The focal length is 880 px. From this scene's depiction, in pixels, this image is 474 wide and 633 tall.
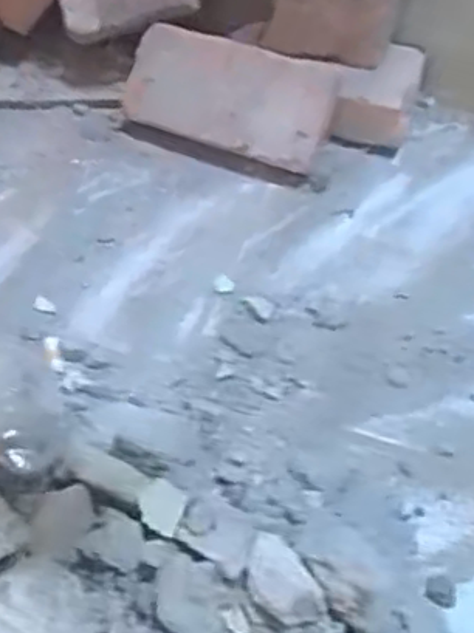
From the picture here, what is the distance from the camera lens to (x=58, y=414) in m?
0.546

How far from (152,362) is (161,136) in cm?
24.4

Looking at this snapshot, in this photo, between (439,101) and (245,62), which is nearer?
(245,62)

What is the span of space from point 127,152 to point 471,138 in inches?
12.36

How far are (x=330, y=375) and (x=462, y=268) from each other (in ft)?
0.535

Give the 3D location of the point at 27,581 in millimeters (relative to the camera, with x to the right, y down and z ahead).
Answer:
(-107, 136, 440)

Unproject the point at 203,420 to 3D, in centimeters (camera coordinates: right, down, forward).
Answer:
(-2.2, 6.8, 57.5)

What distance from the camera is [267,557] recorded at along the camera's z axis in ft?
1.546

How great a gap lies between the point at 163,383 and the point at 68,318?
0.298 ft

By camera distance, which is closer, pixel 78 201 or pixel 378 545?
pixel 378 545

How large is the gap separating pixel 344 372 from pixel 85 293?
0.200 m

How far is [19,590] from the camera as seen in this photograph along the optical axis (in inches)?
17.20

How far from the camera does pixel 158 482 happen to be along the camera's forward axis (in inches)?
19.09

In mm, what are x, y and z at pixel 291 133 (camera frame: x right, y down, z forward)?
(45, -152, 742)

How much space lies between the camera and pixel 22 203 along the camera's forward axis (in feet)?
2.328

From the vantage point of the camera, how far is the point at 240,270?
68.6cm

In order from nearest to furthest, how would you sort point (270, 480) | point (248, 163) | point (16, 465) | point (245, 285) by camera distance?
point (16, 465)
point (270, 480)
point (245, 285)
point (248, 163)

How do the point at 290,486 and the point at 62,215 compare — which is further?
the point at 62,215

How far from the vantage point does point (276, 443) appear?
581 millimetres

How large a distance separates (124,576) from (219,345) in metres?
0.202

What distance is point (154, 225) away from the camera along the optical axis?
71.5cm

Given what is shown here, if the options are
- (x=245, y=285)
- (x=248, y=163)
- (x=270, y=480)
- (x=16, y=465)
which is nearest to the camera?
(x=16, y=465)

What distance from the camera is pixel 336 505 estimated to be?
21.95 inches
